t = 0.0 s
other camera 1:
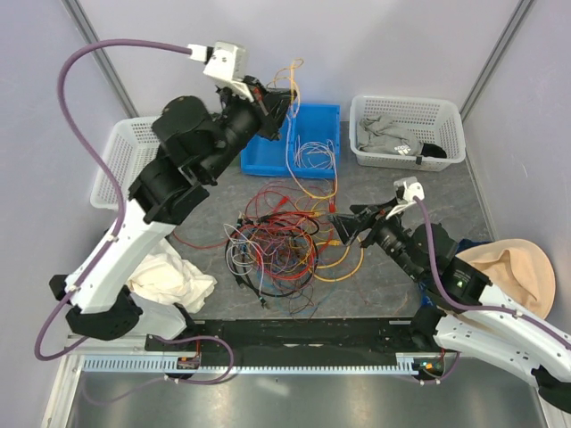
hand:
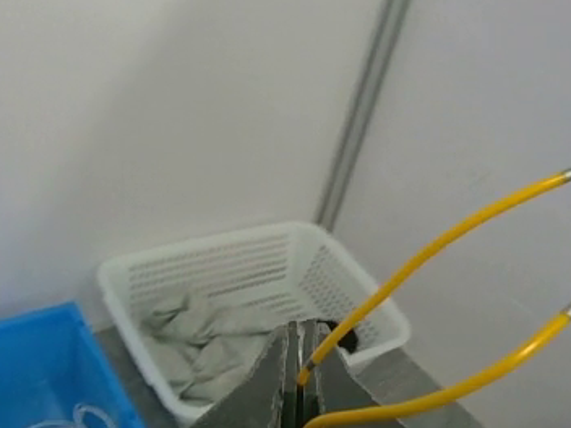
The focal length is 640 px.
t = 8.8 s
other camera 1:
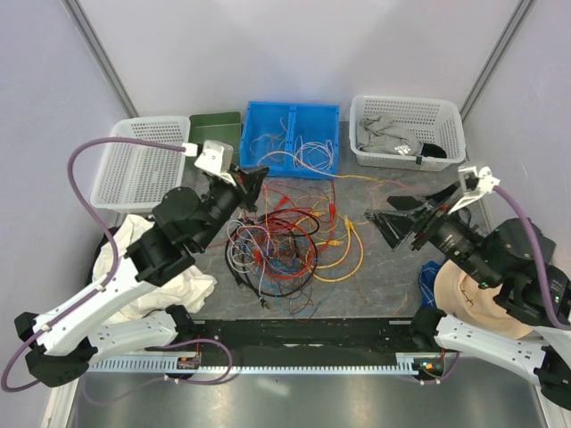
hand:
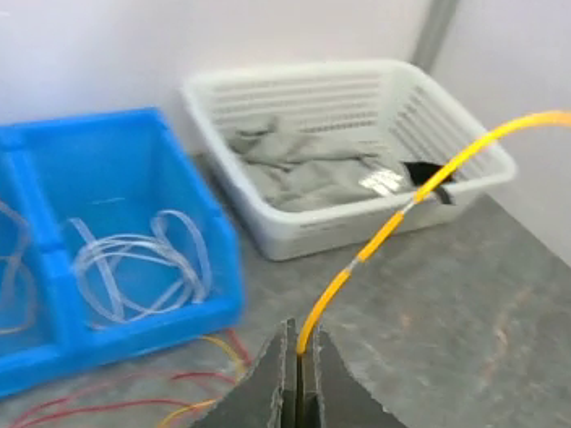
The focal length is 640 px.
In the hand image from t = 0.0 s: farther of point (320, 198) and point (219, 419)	Point (320, 198).
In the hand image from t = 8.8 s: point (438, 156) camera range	854 mm.
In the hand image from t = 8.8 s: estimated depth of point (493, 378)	647 mm.
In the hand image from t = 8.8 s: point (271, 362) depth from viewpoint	115 mm.
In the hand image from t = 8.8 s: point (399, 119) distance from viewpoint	909 mm.
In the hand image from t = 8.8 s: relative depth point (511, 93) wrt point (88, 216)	167 mm.
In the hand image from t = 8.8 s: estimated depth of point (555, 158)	836 mm.
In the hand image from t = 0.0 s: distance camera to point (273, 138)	889 mm.
